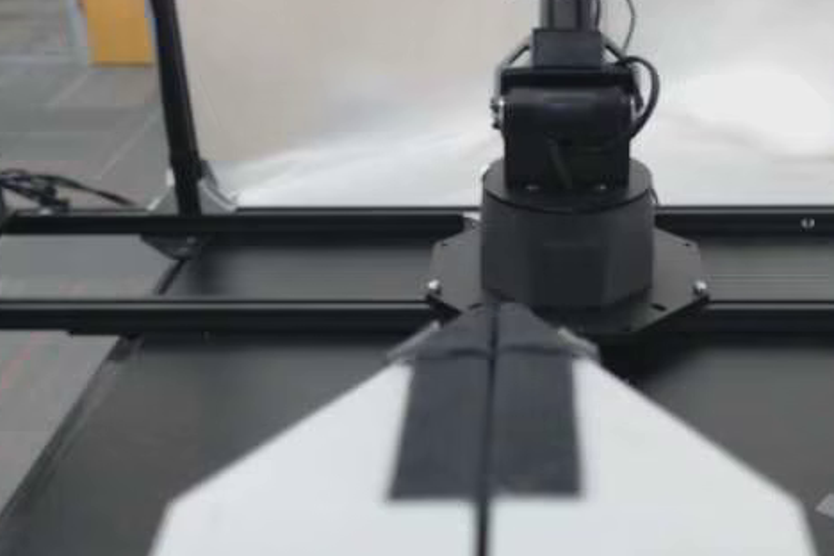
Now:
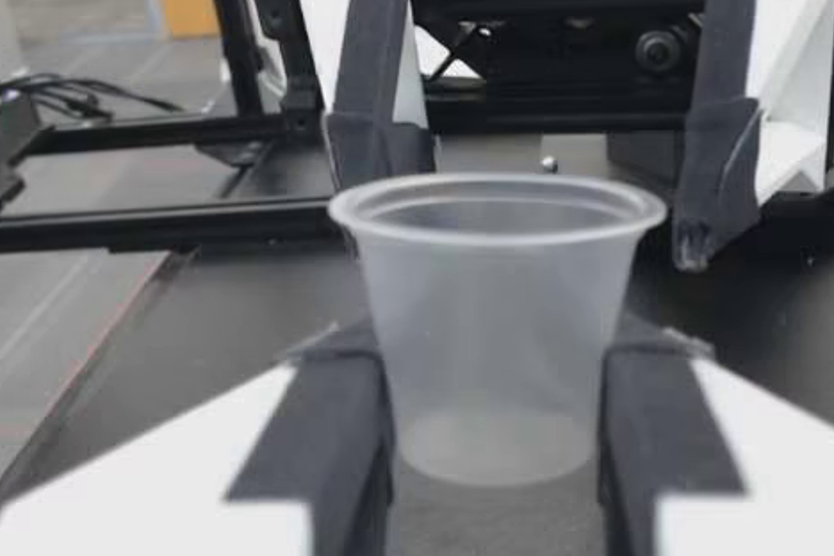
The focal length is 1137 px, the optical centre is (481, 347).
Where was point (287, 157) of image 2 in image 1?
[219, 253]
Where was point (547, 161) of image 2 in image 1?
[433, 284]
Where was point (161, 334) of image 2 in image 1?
[117, 413]
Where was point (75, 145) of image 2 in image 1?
[34, 228]
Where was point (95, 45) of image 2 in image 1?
[17, 65]
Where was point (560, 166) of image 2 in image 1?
[442, 290]
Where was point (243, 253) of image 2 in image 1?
[182, 344]
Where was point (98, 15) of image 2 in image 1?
[21, 33]
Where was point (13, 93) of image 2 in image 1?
out of view
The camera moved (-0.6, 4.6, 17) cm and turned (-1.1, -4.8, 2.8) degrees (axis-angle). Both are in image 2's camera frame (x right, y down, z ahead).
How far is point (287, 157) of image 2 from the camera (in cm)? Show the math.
In image 1: (219, 253)
Lens distortion: small
With the camera's turn undone = (219, 253) rotated by (1.1, 4.8, -2.8) degrees = (313, 243)
Shift in y = 243 - 157 = 86 px
Pixels from centre = 243 - 347 = -104 px
Depth = (focal length * move down - pixels from centre * move ahead) / shift = (1137 * 4.6 - (-104) * 17) / 86 = (5230.2 - (-1768)) / 86 = 6998.2 / 86 = 81.4 cm
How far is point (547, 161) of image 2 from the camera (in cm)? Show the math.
In image 1: (433, 284)
Lens distortion: small
With the camera's turn undone = (433, 284) rotated by (1.1, 4.8, -2.8) degrees = (525, 262)
Shift in y = 262 - 161 = 101 px
Pixels from centre = 262 - 347 = -85 px
Depth = (focal length * move down - pixels from centre * move ahead) / shift = (1137 * 4.6 - (-85) * 17) / 101 = (5230.2 - (-1445)) / 101 = 6675.2 / 101 = 66.1 cm
